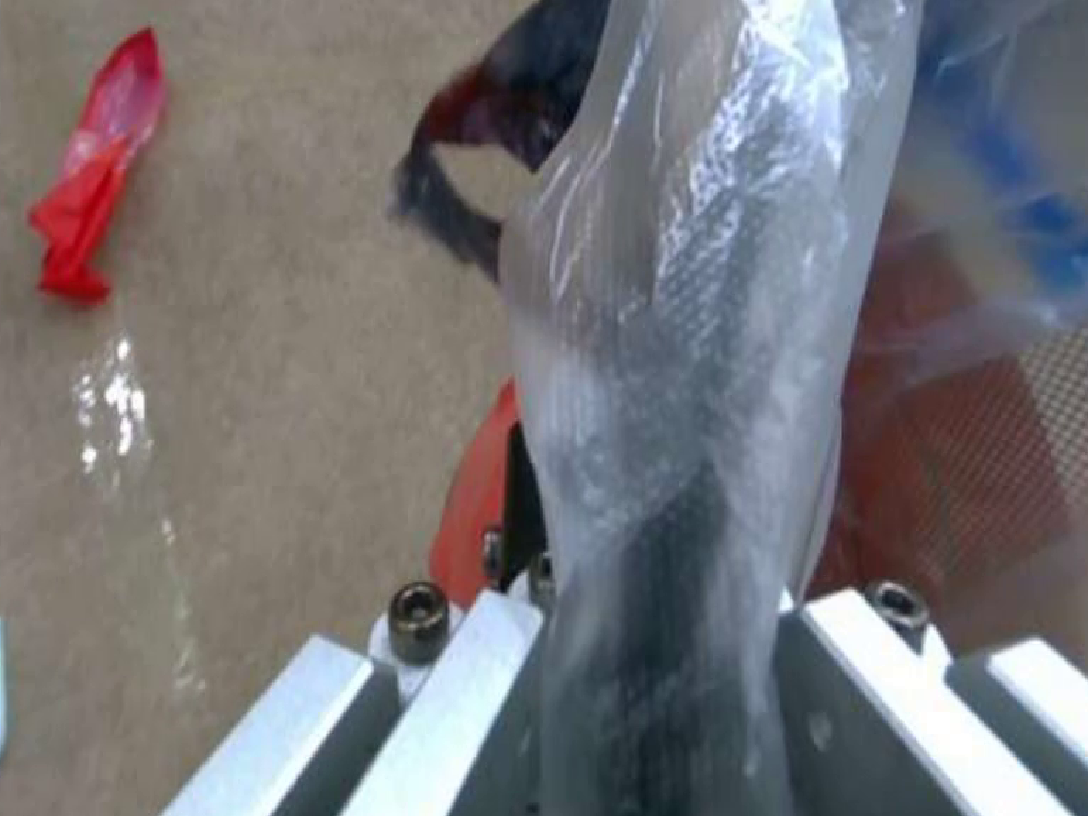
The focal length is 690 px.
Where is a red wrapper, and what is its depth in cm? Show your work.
Position in the image: (95, 163)
Endpoints: (56, 296), (138, 32)
Apparent size = √((138 − 56)² + (296 − 32)²) = 276 px
Real size ≈ 21.8 cm
Distance from the camera = focal length × real size ÷ apparent size = 690 × 21.8 ÷ 276 = 54.5 cm
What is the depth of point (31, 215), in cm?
48.0
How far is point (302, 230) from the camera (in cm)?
61.8
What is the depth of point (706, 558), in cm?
9.0
